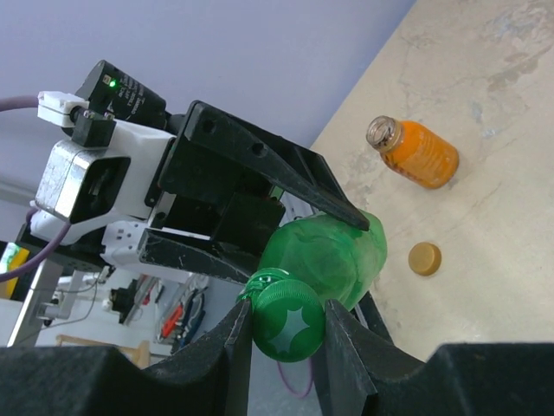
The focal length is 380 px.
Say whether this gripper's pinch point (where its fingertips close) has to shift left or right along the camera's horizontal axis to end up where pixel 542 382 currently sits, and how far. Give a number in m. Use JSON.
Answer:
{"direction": "right", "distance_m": 0.017}

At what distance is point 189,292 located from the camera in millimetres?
1032

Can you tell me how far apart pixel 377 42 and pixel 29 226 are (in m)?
0.637

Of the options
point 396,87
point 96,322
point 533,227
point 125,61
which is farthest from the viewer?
point 96,322

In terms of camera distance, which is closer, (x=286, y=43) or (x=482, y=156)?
(x=482, y=156)

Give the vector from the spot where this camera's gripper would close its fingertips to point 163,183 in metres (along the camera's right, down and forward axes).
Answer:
(-0.076, -0.053, 0.095)

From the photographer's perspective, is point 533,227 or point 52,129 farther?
point 52,129

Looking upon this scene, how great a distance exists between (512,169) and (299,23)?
0.439 metres

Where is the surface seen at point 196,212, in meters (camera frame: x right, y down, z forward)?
(-0.057, 0.004, 0.273)

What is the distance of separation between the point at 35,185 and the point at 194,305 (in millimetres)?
457

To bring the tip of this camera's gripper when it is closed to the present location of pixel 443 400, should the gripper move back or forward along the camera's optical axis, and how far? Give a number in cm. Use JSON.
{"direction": "back", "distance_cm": 11.0}

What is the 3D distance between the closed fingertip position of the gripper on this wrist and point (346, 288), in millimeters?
65

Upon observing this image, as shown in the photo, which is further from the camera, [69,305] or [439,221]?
[69,305]

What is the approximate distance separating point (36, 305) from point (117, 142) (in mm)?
1173

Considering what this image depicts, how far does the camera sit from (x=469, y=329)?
0.377 metres

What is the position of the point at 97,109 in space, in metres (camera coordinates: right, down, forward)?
(-0.127, -0.070, 0.273)

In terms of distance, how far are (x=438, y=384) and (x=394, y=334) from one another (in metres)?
0.460

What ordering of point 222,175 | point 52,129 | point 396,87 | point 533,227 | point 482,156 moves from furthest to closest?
point 52,129, point 396,87, point 482,156, point 533,227, point 222,175

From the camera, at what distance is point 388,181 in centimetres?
55.3

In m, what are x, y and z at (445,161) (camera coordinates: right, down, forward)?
(0.202, -0.055, 0.440)

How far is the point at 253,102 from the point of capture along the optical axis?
73.1cm

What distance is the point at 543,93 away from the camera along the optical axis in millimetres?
390

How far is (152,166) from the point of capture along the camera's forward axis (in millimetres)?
246

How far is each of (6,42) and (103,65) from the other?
46.8cm

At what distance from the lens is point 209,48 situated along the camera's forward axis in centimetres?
65.9

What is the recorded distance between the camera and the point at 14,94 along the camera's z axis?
0.653m

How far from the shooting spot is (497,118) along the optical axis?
1.408 feet
